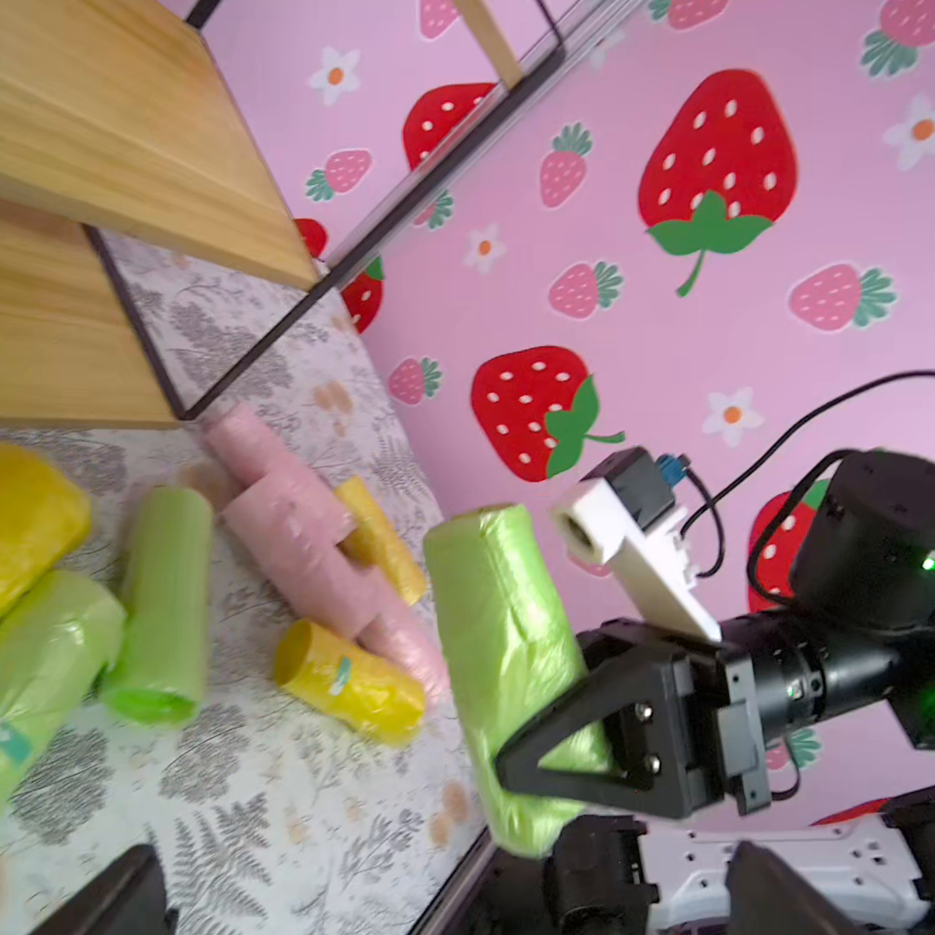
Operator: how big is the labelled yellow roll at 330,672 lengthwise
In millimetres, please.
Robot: 129mm
